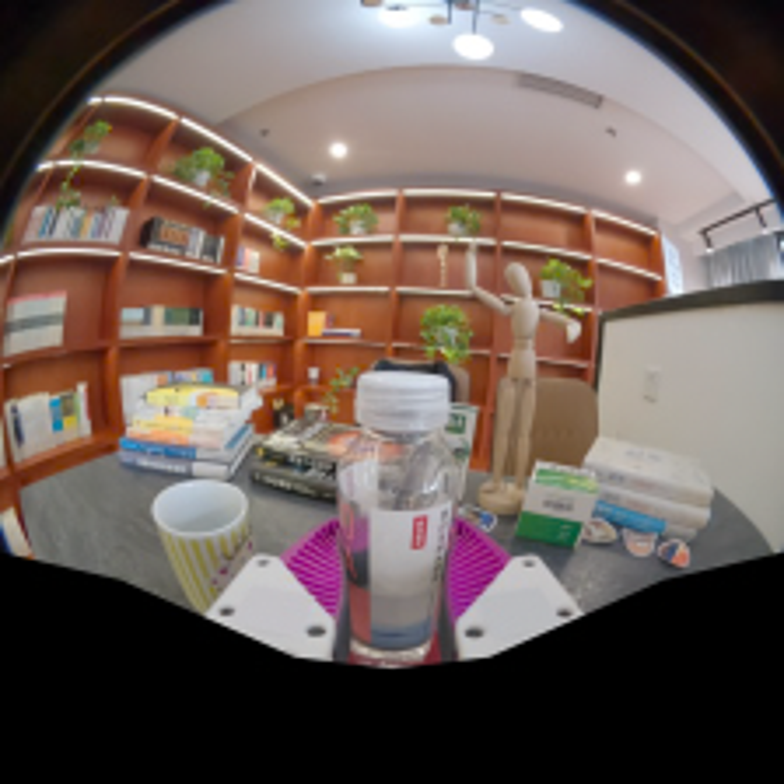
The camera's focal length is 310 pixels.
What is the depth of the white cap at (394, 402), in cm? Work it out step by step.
True size ~ 3.1 cm
Opposite edges: (358, 402), (449, 402)
Size in the image = 449 - 358 = 91 px
Distance from the camera = focal length * true size / size in the image = 310 * 3.1 / 91 = 10.6 cm
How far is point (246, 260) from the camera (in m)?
1.879
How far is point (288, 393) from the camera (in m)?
2.745
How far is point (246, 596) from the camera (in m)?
0.066
